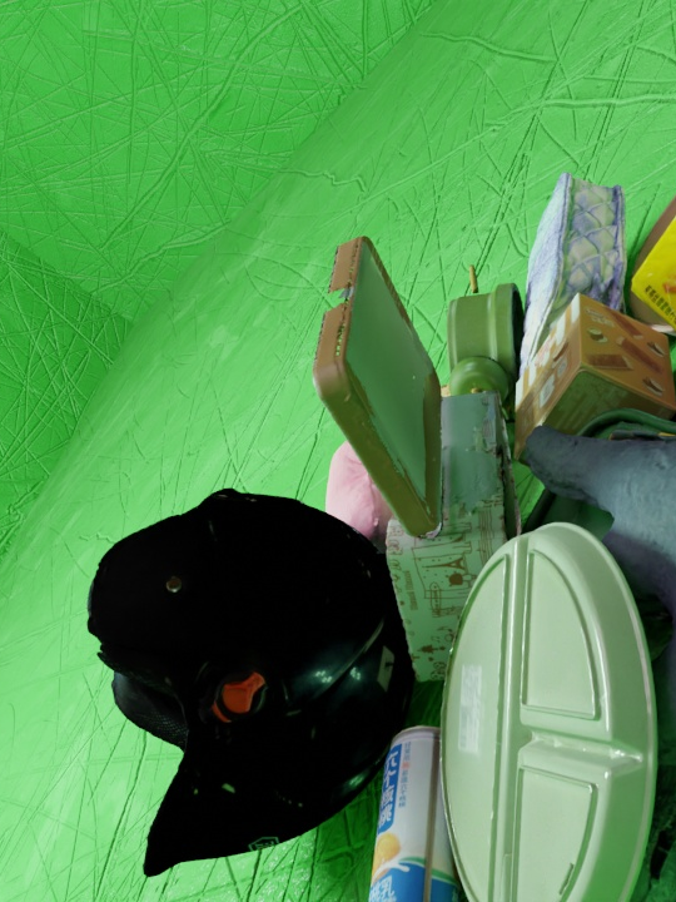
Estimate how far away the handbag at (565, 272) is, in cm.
93.6
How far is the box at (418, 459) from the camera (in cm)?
75.4
